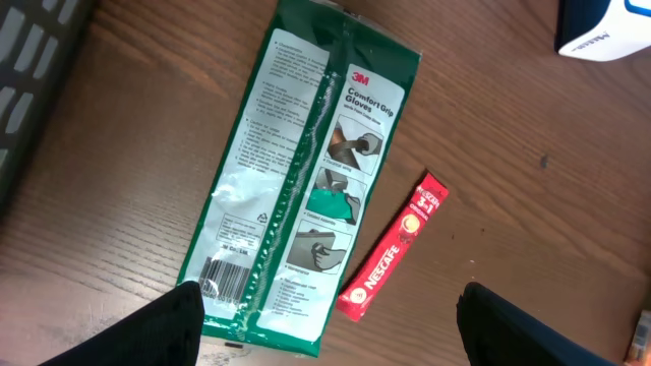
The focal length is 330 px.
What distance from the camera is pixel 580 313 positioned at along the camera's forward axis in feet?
1.327

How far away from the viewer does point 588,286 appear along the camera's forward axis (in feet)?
1.330

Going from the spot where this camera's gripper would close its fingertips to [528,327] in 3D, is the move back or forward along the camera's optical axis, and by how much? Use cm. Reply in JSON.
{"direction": "back", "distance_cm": 2.8}

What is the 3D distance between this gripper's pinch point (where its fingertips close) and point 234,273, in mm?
194

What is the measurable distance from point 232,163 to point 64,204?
12.7 centimetres

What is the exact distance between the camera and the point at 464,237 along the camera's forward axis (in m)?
0.349

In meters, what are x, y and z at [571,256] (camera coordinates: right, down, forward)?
(0.292, 0.088, 0.394)

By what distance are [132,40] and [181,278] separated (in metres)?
0.189

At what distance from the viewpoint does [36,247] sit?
0.243 meters

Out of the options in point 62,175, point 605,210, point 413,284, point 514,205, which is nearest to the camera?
point 62,175

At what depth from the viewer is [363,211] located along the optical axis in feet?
0.988

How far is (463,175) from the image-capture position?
0.343 metres

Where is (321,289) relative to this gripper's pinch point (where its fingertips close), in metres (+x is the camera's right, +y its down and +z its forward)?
(-0.005, 0.058, 0.193)

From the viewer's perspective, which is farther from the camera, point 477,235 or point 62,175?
point 477,235

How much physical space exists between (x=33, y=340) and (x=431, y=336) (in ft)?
1.144

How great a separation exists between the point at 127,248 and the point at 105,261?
0.73 inches

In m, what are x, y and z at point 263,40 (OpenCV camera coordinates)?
(-0.053, -0.119, 0.272)

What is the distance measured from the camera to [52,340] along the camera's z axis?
250 mm

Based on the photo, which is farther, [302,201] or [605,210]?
[605,210]

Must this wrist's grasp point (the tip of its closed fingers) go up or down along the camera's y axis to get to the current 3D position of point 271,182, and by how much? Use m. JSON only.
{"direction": "up", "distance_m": 0.035}

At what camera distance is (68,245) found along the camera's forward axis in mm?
249

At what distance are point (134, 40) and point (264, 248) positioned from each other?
0.630 feet

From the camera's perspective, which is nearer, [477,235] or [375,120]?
[375,120]

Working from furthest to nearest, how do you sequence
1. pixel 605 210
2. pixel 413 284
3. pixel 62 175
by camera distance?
pixel 605 210 > pixel 413 284 > pixel 62 175

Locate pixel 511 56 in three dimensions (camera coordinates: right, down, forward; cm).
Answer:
(19.6, -13.6, 35.1)

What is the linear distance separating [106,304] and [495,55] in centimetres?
43.0

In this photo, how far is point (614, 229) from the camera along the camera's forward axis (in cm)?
41.1
